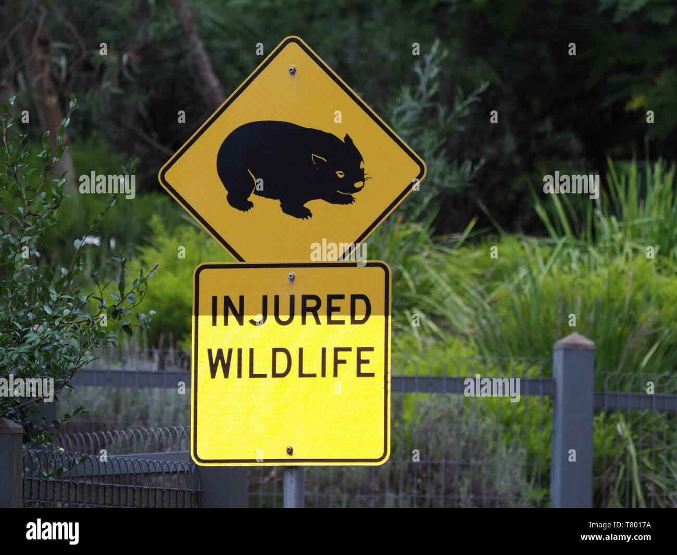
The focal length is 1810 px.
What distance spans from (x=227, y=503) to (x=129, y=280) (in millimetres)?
10417

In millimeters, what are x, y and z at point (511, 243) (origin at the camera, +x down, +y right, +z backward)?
(-327, 1646, -17219)

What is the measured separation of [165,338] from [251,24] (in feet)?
54.1

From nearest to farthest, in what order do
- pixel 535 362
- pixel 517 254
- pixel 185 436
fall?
pixel 185 436 → pixel 535 362 → pixel 517 254

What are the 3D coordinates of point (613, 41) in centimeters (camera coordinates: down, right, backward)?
(-352, 411, -2712)

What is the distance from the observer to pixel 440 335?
1534 cm

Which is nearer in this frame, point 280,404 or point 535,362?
point 280,404

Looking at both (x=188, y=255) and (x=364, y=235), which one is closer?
(x=364, y=235)

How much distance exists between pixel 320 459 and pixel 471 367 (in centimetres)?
694

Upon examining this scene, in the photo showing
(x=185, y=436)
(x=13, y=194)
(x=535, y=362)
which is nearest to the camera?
(x=13, y=194)

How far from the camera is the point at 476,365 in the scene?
13.2 meters

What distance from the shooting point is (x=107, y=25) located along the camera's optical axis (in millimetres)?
30969

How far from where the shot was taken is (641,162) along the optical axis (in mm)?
26812

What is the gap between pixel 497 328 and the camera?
1417 centimetres

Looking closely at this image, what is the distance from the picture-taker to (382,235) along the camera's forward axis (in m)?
17.5

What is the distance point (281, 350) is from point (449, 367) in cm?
795

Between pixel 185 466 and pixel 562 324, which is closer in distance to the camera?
pixel 185 466

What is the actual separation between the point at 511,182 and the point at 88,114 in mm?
7178

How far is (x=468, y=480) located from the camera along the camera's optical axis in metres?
11.9

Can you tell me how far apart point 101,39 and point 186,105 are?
7.30 feet

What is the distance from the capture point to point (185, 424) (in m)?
12.8

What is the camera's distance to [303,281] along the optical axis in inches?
231

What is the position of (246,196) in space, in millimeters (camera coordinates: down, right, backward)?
(-273, -313, -6133)
